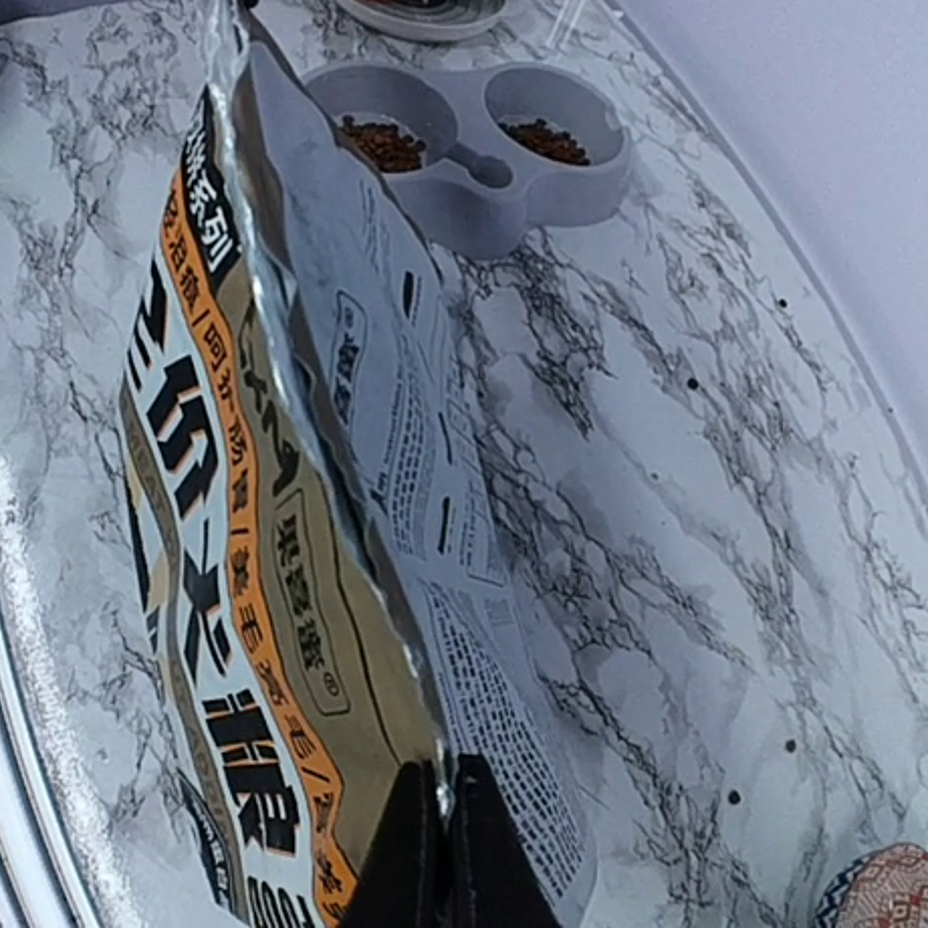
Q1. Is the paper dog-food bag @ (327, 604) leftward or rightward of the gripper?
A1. left

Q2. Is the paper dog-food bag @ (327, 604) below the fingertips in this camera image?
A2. no

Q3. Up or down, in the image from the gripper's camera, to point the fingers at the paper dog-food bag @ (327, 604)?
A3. up

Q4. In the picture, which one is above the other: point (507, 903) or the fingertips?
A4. the fingertips

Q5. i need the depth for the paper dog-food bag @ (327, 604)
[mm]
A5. 108 millimeters

